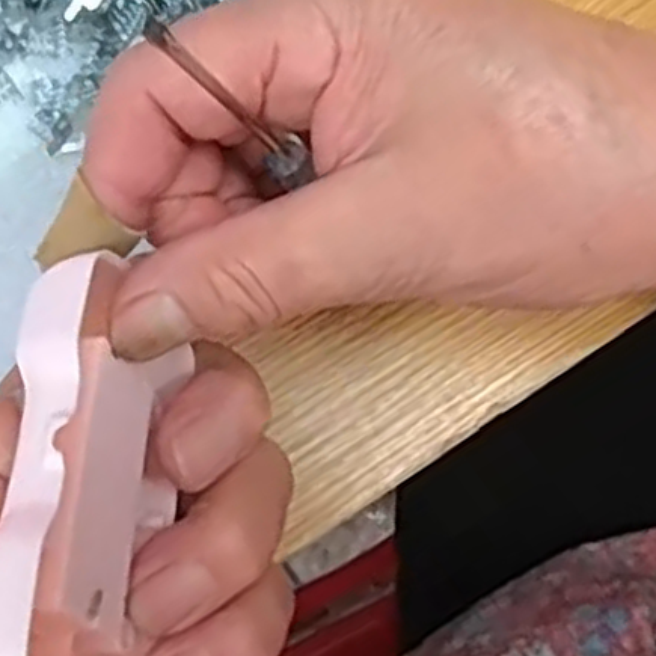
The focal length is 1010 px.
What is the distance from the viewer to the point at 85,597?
0.594ft

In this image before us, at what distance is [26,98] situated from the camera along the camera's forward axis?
10.59 inches

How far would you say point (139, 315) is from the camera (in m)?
0.197

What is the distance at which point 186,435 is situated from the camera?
0.684ft

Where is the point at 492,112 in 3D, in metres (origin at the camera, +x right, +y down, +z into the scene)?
(0.028, -0.038, 0.181)

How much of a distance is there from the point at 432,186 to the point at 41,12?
0.142 meters

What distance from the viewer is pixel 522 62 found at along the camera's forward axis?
0.595 feet

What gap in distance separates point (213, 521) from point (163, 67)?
9.1 cm

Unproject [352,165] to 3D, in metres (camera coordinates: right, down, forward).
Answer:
(0.004, -0.031, 0.192)

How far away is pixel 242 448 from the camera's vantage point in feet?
0.708

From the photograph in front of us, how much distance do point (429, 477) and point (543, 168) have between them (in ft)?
1.100

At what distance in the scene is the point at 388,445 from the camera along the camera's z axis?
0.937 ft

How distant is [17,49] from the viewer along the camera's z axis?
26.8 cm

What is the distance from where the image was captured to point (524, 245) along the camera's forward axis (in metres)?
0.188

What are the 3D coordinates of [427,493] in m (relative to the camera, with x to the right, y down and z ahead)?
(0.044, 0.077, 0.502)

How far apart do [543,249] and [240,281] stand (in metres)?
0.054
